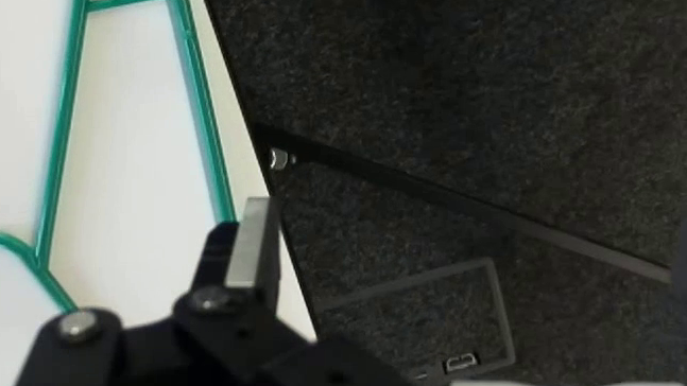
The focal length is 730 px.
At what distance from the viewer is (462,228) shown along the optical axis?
4.130ft

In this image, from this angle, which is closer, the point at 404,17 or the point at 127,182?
the point at 127,182

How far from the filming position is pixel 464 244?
126.7 centimetres

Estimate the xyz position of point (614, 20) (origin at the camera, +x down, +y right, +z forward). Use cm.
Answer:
(-28.4, 44.4, 118.3)

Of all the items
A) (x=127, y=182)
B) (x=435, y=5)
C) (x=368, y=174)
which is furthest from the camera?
(x=435, y=5)

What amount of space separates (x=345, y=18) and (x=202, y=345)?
108.3cm

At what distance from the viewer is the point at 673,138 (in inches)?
49.16

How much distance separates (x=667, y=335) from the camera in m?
1.348

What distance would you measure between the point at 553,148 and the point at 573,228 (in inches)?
5.85

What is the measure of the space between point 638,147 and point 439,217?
36.1 centimetres

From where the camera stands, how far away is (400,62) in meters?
1.172

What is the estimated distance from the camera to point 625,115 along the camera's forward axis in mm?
1229

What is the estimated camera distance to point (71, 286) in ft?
1.473

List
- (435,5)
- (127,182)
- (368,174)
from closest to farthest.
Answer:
(127,182)
(368,174)
(435,5)

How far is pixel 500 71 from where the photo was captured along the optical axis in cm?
119.0

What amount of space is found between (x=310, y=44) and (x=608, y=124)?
0.522 m

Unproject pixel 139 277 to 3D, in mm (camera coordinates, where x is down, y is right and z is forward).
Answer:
(51, -125, 450)

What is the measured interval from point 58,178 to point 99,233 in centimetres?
4.1

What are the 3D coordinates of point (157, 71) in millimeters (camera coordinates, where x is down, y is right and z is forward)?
(-71, -108, 416)

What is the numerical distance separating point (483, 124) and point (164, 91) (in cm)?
86.5

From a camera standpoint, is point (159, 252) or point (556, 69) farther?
point (556, 69)

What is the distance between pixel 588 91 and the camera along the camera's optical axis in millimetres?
1213

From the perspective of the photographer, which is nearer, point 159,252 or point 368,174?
point 159,252
